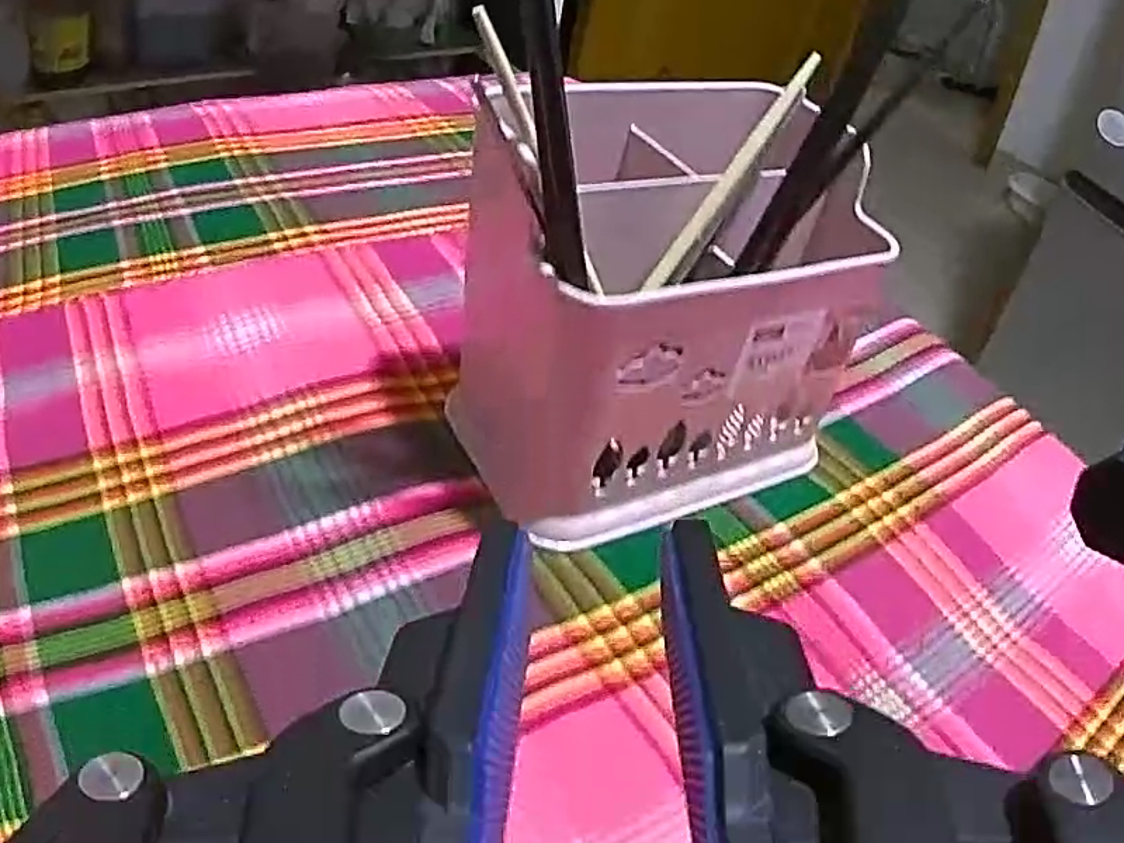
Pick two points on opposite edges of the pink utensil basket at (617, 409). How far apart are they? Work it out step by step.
True size ≈ 17.9 cm
Opposite edges: (654, 526), (693, 84)
Size in the image = √((693 - 654)² + (526 - 84)²) = 444 px
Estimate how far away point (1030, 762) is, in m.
0.260
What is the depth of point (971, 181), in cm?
279.8
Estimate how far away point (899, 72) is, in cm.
346.9
